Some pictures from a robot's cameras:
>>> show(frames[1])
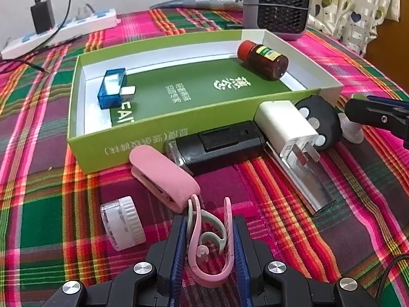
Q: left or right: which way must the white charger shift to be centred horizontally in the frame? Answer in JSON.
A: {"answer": "left"}
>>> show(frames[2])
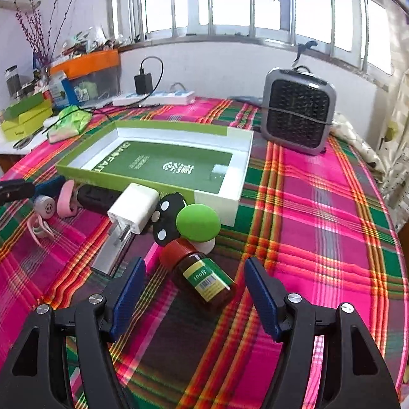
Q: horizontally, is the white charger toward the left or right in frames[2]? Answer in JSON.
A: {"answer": "left"}
